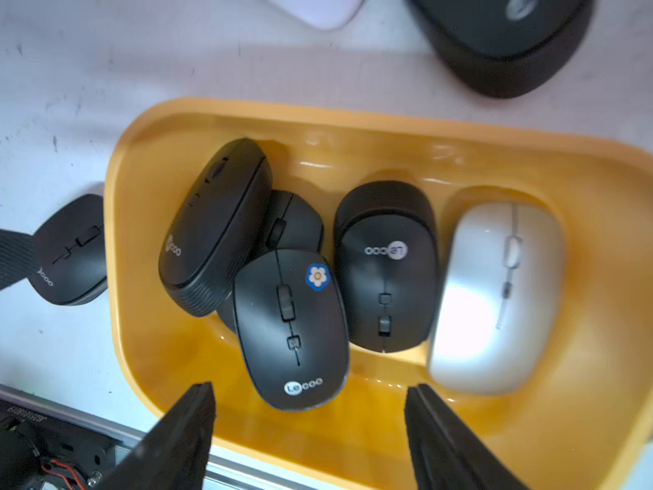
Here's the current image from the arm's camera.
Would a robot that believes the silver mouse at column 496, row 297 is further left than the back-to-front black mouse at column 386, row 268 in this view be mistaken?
yes
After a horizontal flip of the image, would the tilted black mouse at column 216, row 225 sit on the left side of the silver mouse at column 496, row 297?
no
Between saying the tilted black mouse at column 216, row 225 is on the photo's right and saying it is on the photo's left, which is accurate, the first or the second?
the second
